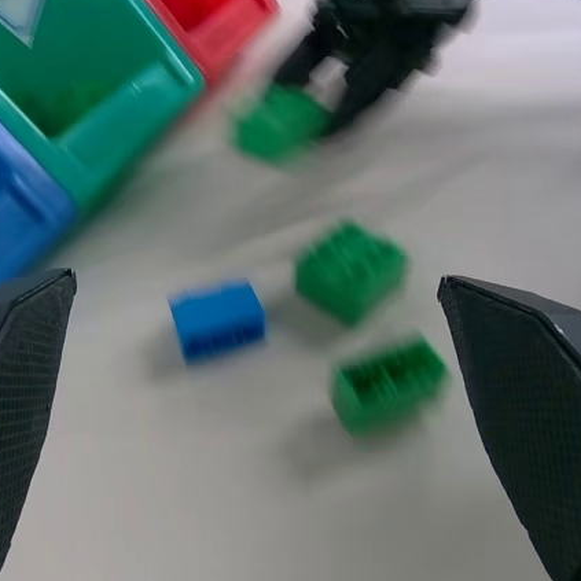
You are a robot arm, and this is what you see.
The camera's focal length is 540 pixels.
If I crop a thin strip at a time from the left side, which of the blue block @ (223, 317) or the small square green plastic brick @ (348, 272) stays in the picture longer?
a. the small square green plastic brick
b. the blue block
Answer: a. the small square green plastic brick
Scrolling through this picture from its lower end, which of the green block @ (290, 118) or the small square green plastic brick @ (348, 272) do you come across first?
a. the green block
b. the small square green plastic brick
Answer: b. the small square green plastic brick
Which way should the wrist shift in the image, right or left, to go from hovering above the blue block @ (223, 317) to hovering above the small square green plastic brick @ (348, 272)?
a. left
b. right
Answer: b. right
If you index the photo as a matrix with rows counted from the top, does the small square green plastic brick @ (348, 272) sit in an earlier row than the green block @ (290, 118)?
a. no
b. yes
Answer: a. no
